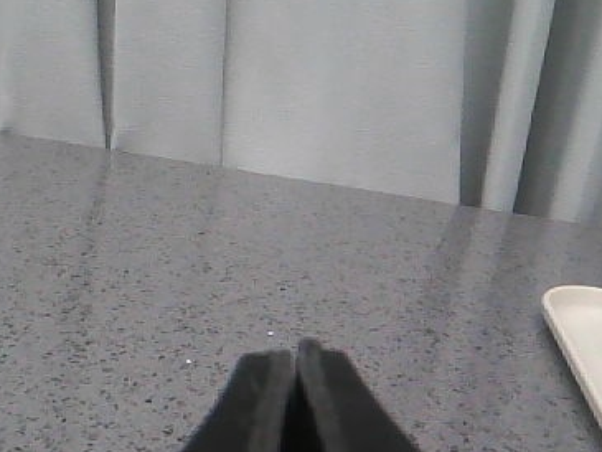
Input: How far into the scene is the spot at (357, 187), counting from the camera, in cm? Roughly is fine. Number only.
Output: 64
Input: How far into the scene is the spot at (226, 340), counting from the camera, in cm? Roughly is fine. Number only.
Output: 36
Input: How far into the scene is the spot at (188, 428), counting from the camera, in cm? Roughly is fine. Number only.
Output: 30
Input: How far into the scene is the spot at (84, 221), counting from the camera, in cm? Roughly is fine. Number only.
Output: 48
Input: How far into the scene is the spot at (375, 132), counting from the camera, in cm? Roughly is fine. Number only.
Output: 63
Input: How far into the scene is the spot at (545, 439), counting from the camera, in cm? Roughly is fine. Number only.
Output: 32
